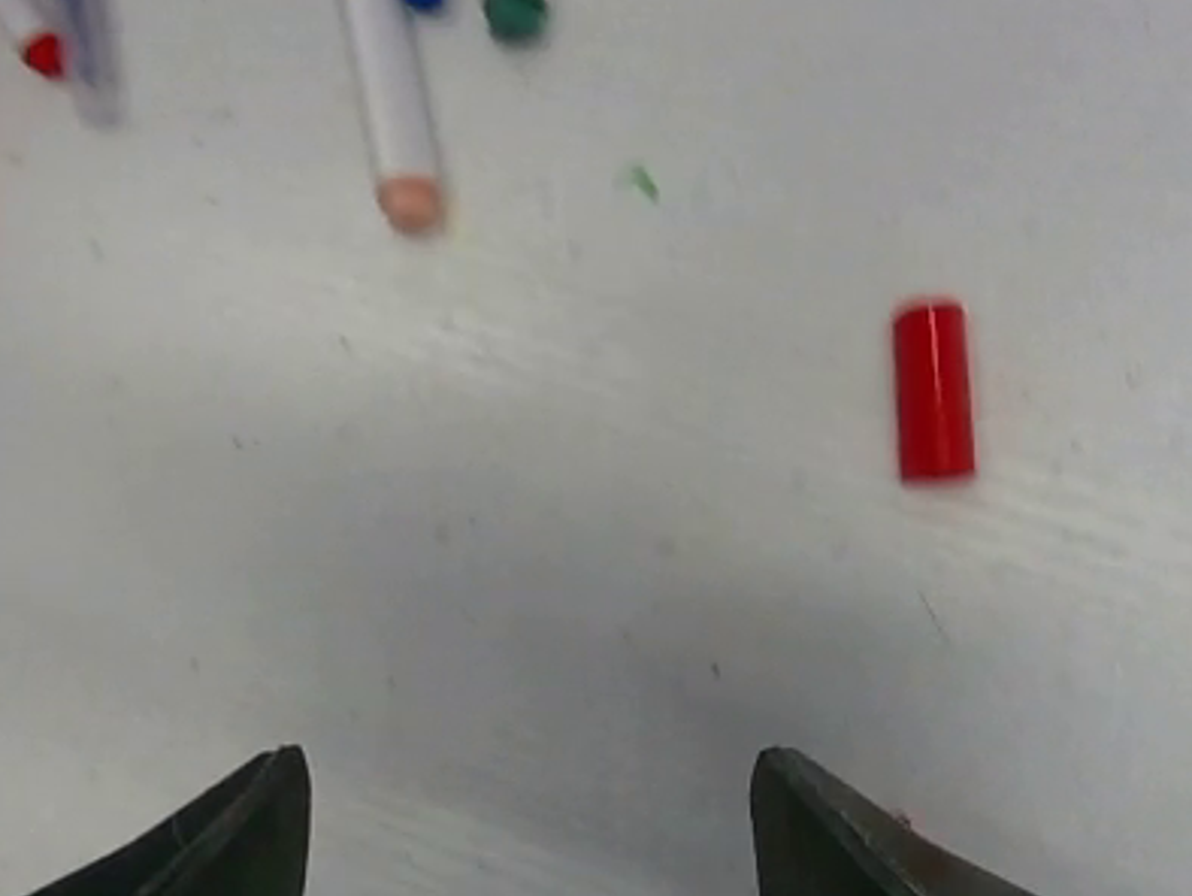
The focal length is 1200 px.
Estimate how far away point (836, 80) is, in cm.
21.5
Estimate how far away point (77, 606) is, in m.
0.256
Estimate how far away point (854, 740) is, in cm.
21.2
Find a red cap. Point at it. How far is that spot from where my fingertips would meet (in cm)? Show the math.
Where the fingertips would meet: at (527, 728), depth ≈ 14.9 cm
Red cap: at (927, 331), depth ≈ 20.4 cm
Ahead = object depth - fingertip depth = 20.4 - 14.9 = 5.5 cm
Right of the fingertips ≈ 6.8 cm
Down from the fingertips ≈ -6.1 cm
Total distance = sqrt(ahead^2 + right^2 + down^2) = sqrt(5.5^2 + 6.8^2 + (-6.1)^2) = 10.7 cm
